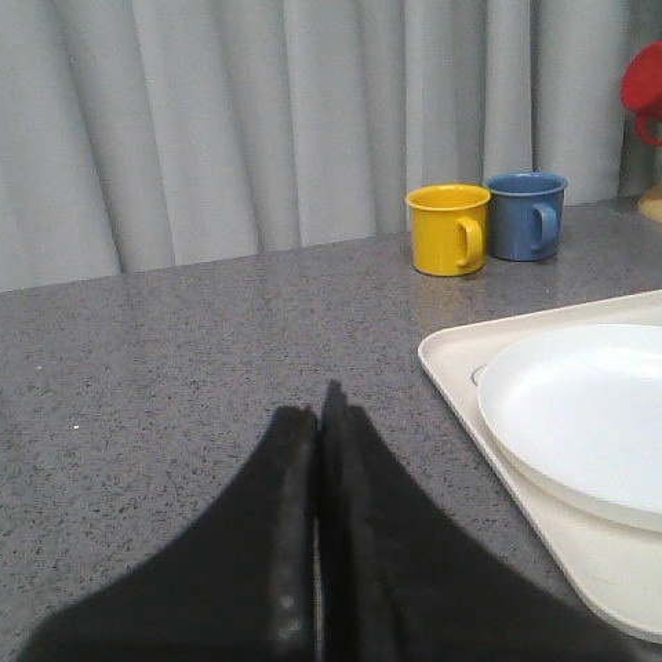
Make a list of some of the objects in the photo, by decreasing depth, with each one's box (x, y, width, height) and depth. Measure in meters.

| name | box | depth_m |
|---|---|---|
| blue mug | [484, 172, 84, 89] | 0.619 |
| yellow mug | [405, 183, 86, 93] | 0.601 |

